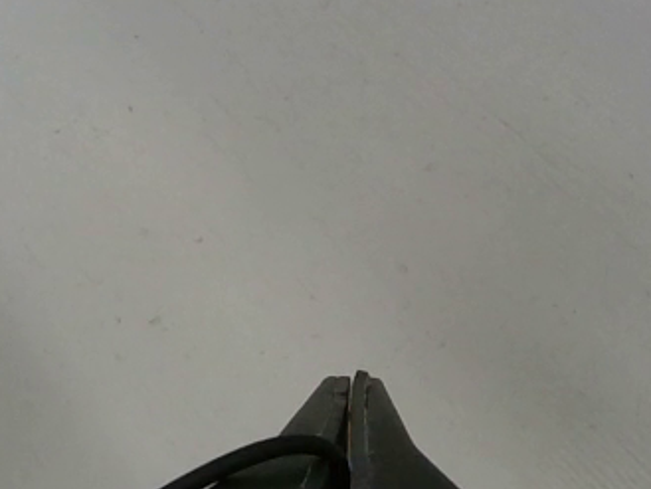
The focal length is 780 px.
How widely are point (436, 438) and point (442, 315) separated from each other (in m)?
0.055

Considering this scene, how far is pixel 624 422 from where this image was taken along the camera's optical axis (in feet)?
0.995

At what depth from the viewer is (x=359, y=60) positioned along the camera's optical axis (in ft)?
1.348

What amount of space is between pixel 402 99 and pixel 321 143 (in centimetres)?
4.6

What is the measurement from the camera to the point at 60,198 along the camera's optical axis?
1.385 feet

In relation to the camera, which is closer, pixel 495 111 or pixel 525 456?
pixel 525 456

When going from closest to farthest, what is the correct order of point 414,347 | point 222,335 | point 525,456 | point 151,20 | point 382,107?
1. point 525,456
2. point 414,347
3. point 222,335
4. point 382,107
5. point 151,20

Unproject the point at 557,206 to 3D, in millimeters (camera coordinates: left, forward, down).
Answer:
(-106, 350, -17)

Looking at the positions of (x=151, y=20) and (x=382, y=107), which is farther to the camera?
(x=151, y=20)

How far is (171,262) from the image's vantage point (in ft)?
1.276

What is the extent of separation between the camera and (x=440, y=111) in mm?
386

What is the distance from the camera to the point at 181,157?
0.414 meters

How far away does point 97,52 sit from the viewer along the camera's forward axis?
1.503 feet

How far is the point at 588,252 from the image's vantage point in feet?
1.105

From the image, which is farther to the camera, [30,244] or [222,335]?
[30,244]

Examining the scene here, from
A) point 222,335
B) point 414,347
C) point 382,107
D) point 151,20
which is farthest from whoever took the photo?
point 151,20

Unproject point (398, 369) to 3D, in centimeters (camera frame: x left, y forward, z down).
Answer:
(-3.2, 33.7, 5.5)

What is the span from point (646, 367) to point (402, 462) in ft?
0.808

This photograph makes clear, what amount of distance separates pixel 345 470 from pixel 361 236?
273mm

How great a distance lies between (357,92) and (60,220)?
0.168 meters

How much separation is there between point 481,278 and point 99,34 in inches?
10.53

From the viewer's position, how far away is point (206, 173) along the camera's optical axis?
40.5 centimetres

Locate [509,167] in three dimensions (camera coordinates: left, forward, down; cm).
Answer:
(-8.7, 36.4, -3.6)
